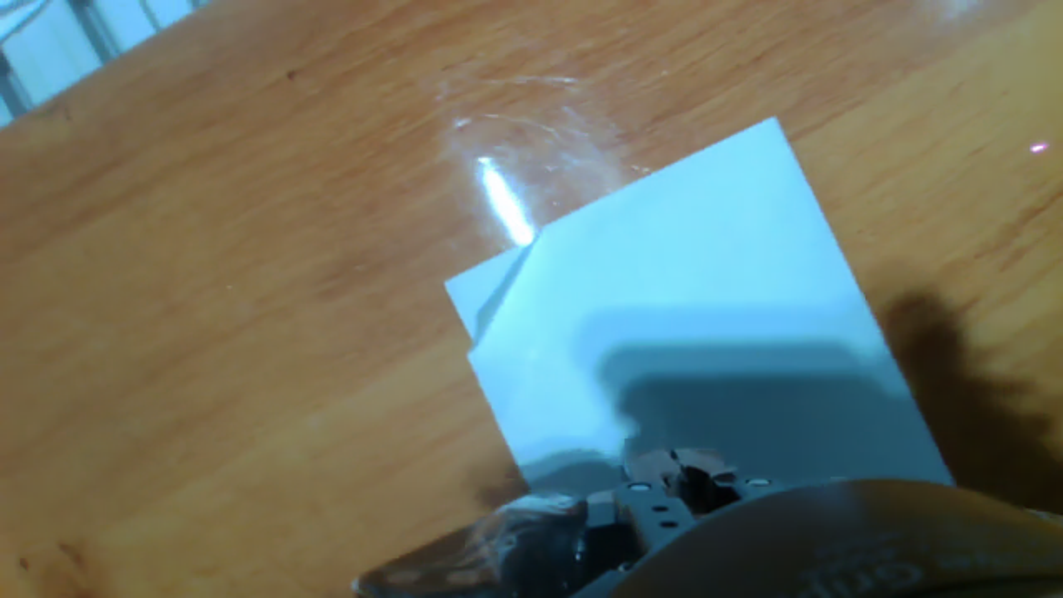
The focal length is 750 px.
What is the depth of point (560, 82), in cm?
30.1
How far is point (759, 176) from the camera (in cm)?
29.7
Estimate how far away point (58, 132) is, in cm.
31.0
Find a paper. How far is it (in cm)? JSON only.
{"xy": [673, 329], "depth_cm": 30.0}
